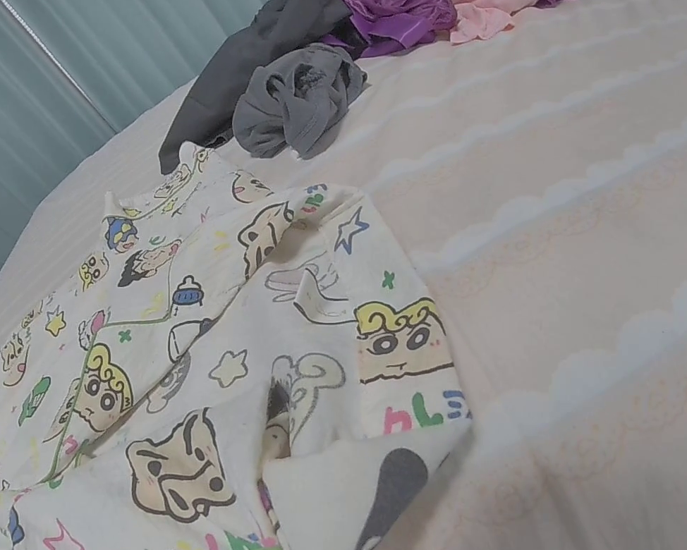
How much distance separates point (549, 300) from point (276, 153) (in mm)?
269

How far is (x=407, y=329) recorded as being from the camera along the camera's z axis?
124 millimetres

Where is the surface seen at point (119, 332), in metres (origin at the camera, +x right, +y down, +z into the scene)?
(-0.124, 0.027, 0.179)

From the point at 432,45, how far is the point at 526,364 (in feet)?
1.27

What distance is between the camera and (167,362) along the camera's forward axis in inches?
7.02

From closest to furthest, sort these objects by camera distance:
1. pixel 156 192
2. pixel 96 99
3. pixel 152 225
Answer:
pixel 152 225 < pixel 156 192 < pixel 96 99

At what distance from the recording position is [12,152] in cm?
115.6

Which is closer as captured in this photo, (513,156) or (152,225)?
(513,156)

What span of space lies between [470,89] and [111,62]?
1.49 m

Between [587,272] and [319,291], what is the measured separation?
0.11 m

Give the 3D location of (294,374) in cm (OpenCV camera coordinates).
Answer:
(-1.7, 3.4, 12.5)

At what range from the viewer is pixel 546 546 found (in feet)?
0.25

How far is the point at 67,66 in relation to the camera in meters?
1.11

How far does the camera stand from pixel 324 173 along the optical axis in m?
0.26

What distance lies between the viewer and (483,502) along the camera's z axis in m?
0.09

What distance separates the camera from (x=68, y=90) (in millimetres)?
1156

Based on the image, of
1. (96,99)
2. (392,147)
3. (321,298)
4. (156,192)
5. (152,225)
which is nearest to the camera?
(321,298)

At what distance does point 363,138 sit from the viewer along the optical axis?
27.5 centimetres

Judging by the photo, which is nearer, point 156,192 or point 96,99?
point 156,192

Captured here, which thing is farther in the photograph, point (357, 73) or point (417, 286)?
point (357, 73)

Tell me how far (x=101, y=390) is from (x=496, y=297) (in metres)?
0.20

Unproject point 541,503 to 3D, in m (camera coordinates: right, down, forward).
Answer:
(0.059, 0.061, 0.085)

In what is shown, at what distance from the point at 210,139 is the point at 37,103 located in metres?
1.35
